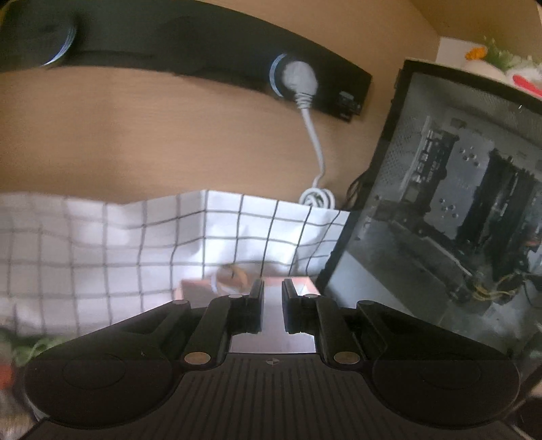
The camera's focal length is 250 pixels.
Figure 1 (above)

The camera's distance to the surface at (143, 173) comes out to 261 millimeters.
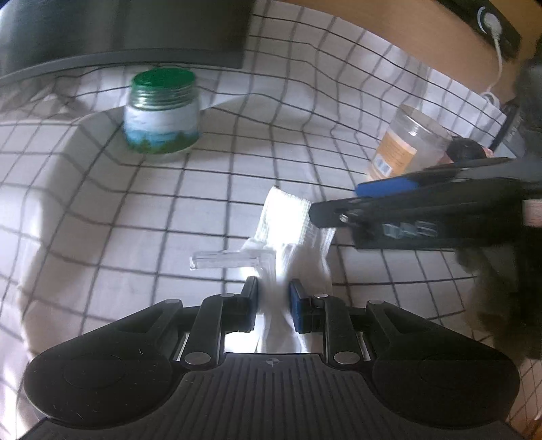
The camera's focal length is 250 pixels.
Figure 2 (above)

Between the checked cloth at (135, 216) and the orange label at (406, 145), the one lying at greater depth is the orange label.
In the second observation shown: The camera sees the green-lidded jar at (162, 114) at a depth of 193 millimeters.
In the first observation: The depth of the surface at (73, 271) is 233 millimeters.
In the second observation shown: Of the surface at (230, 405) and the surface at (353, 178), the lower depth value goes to the surface at (230, 405).
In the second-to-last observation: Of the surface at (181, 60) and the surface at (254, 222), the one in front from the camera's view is the surface at (181, 60).
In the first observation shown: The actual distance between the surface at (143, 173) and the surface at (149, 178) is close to 10 millimeters.
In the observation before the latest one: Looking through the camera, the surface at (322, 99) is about 297 millimeters away.
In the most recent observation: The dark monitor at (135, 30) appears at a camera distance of 174 millimeters.
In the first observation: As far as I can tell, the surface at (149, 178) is 268 millimeters from the camera.
